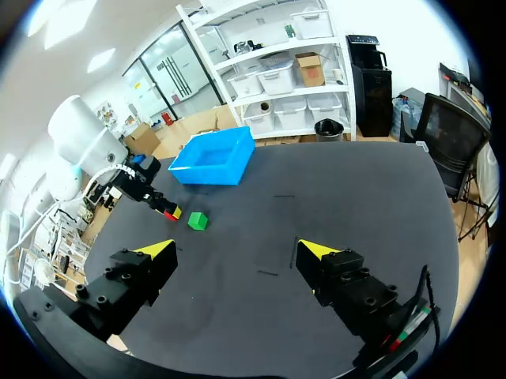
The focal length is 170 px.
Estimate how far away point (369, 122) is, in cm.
116.8
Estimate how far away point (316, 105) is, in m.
1.320
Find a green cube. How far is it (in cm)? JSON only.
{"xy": [198, 220], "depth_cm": 34.7}
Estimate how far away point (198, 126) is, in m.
2.875
